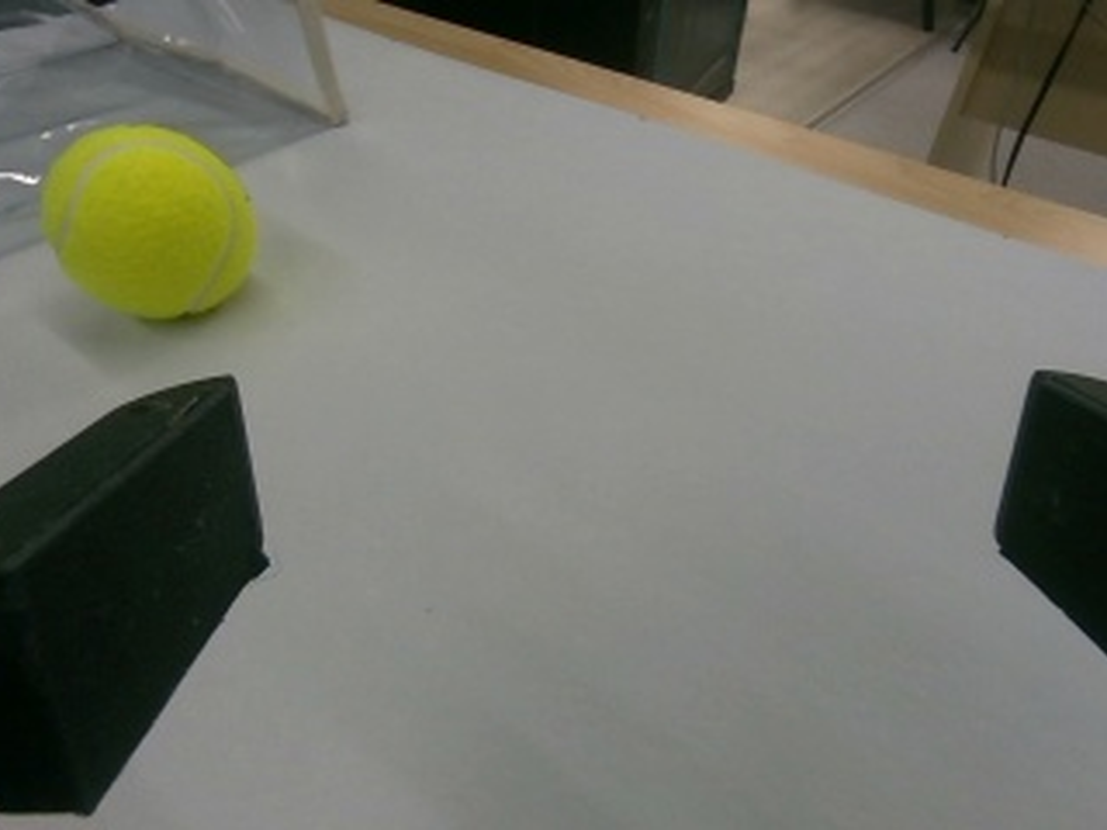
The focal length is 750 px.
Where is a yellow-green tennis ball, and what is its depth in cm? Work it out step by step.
Pixel: (150, 209)
Edge pixels: (148, 126), (148, 316)
Span in the image = 316 - 126 = 190 px
Actual span ≈ 6.3 cm
Depth = focal length × actual span / span in the image = 750 × 6.3 / 190 = 24.9 cm
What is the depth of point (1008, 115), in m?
1.31
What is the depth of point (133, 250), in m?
0.24
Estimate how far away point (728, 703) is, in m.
0.18
